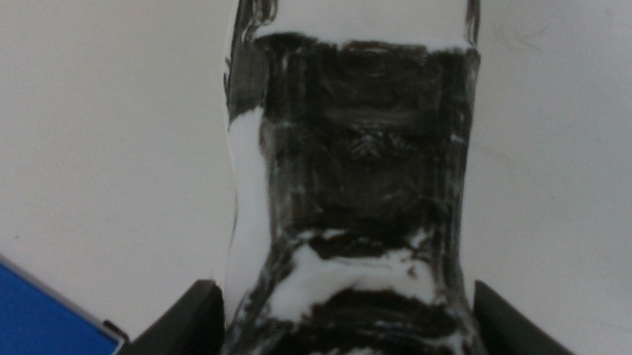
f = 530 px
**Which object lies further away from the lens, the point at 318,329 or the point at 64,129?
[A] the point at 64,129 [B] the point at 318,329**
A

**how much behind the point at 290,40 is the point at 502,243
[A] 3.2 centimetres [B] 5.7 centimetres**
B

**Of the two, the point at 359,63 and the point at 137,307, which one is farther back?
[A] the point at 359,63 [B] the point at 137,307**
B

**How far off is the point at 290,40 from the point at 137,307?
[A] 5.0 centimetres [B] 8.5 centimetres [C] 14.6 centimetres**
B

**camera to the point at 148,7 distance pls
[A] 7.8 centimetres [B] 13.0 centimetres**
B

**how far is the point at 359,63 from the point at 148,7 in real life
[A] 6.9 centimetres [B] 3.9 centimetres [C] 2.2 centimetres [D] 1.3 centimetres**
A

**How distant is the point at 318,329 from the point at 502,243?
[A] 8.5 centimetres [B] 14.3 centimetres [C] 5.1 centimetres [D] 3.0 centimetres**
A

